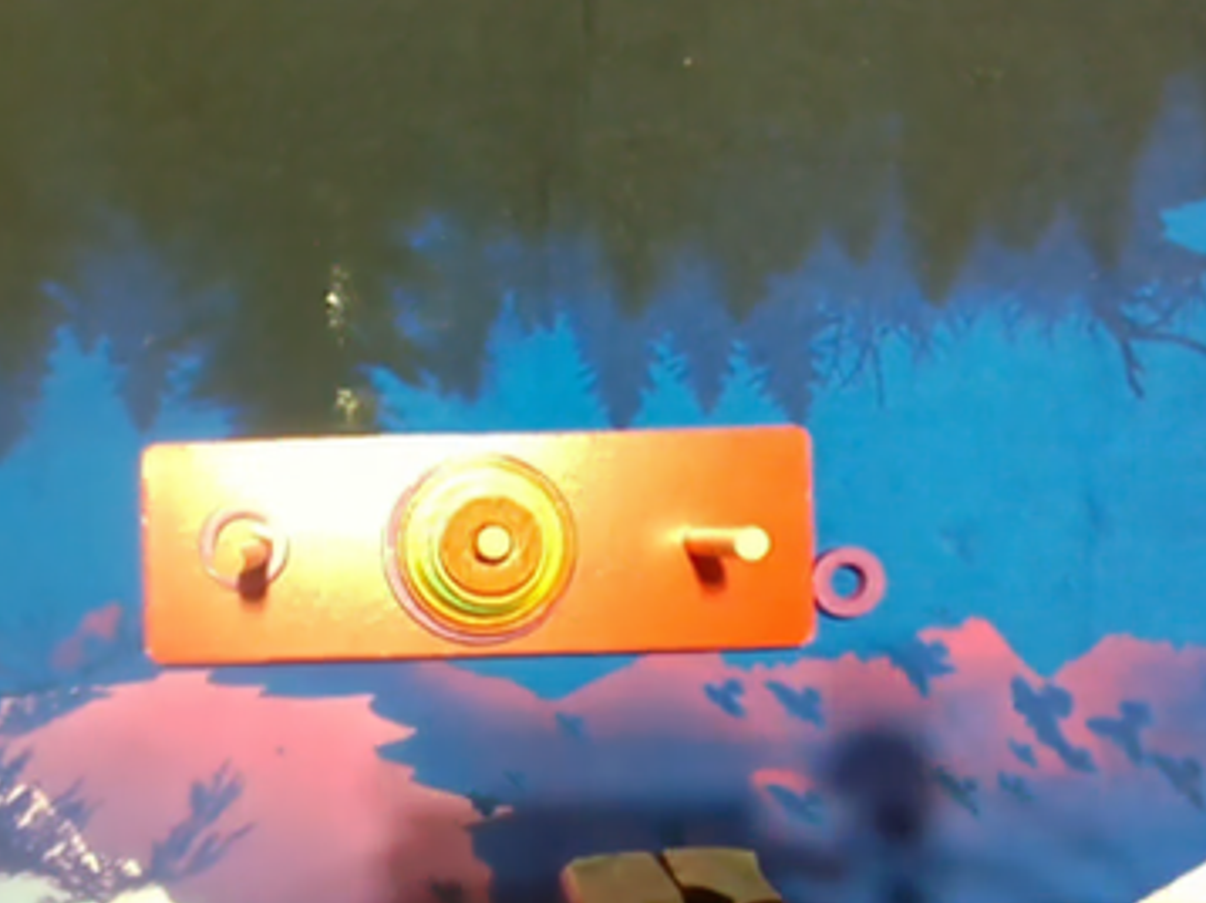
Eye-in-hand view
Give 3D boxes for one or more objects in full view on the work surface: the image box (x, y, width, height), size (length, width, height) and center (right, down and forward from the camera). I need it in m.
- orange board with pegs: [141, 428, 678, 239], [0.178, 0.060, 0.063], [-0.030, 0.024, 0.382] m

